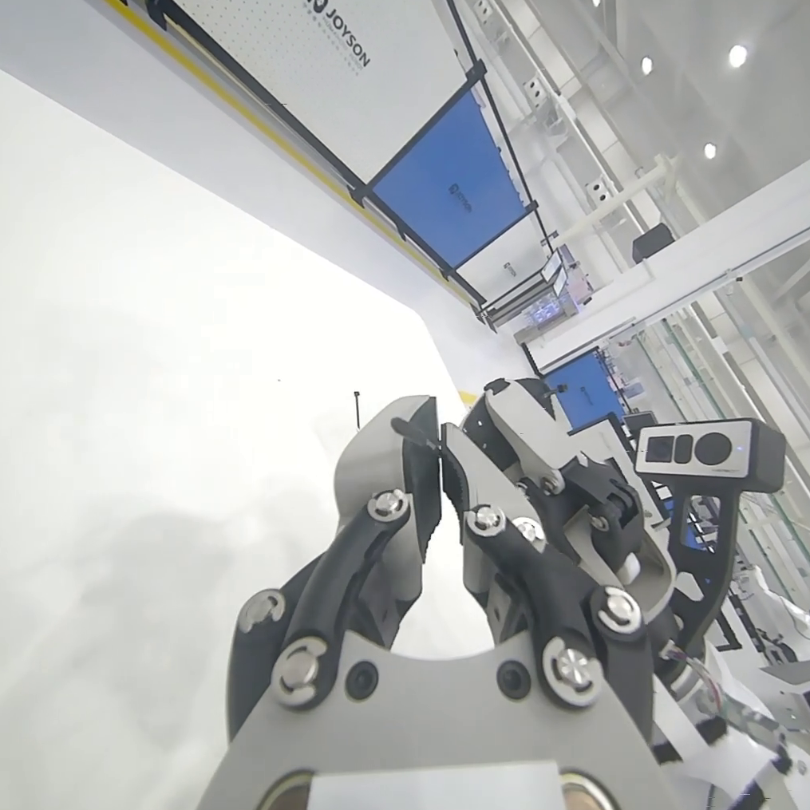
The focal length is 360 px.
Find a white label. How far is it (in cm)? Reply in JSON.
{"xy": [509, 791], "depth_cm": 4.6}
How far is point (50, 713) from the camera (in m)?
0.139
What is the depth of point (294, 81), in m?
1.757
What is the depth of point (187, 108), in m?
1.407
